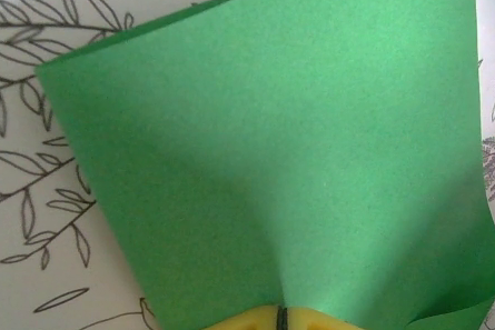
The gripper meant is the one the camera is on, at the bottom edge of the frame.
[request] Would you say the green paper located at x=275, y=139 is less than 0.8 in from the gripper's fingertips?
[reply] No.
